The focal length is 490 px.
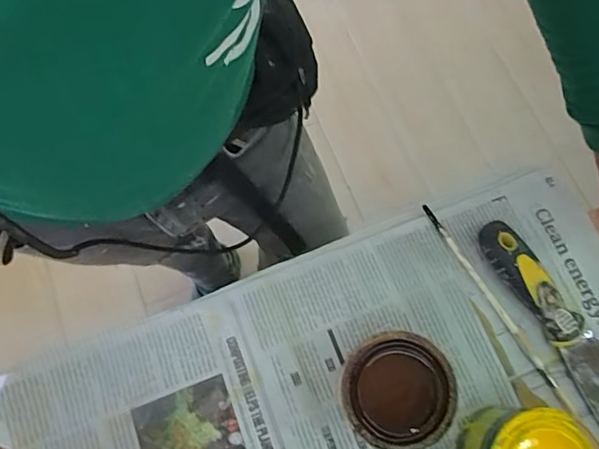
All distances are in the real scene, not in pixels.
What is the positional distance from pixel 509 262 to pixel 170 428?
0.939 feet

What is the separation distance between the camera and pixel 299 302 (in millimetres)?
392

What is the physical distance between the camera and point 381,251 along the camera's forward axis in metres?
0.406

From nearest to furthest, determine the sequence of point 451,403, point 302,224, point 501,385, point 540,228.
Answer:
1. point 451,403
2. point 501,385
3. point 540,228
4. point 302,224

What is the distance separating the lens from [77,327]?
3.979ft

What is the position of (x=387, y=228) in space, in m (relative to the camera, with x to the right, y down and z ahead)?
(0.076, 0.003, 0.417)

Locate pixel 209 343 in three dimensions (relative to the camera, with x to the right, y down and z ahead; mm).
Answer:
(-69, 93, 384)

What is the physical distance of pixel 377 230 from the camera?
414 millimetres

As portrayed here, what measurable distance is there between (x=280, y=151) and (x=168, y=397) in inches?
11.68

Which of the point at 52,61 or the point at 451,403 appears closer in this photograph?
the point at 52,61

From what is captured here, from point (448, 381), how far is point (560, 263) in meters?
0.169

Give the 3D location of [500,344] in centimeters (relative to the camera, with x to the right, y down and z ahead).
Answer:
(15.8, 9.5, 37.2)

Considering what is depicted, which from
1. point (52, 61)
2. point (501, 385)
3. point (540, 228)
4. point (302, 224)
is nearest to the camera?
point (52, 61)

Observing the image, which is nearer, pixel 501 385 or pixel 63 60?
pixel 63 60

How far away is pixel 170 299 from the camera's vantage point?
1209mm

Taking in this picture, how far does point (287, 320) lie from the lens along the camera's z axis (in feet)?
1.264

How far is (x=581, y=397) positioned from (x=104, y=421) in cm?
35.7

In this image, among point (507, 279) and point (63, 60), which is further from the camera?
point (507, 279)

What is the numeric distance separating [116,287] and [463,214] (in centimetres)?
103.1

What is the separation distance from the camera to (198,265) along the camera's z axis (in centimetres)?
110.6

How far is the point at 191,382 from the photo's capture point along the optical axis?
0.375 metres

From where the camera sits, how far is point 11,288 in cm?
122.9
